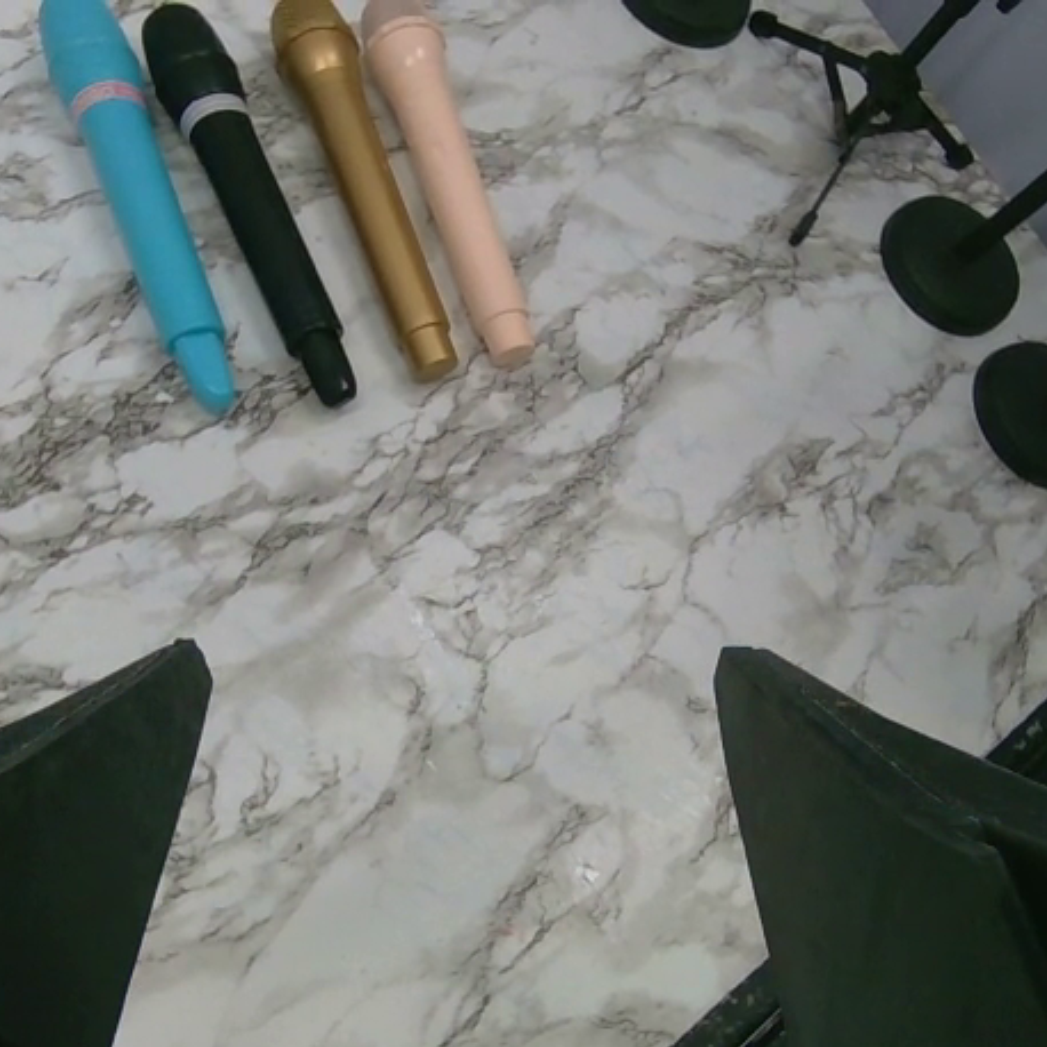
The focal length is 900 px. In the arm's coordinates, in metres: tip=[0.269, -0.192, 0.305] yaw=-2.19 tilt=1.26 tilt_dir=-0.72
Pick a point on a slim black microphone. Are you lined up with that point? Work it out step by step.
Slim black microphone: at (195, 78)
Going straight down, the gripper lands at: (308, 819)
Gap right in the image ≈ -0.091 m
Gap up in the image ≈ 0.366 m
Image right, in the arm's axes = (cos(yaw), sin(yaw)) = (cos(-2.19), sin(-2.19)) = (-0.580, -0.814)
Image up, in the arm's axes = (-sin(yaw), cos(yaw)) = (0.814, -0.580)
Move = gap right * image right + gap up * image up = -0.091 * (-0.580, -0.814) + 0.366 * (0.814, -0.580) = (0.351, -0.138) m
Target = tip + move = (0.269, -0.192) + (0.351, -0.138) = (0.620, -0.330) m
Length of the move = sqrt(0.351^2 + (-0.138)^2) = 0.377 m
Lined up (within 0.02 m)? 0.377 >= 0.02, so no
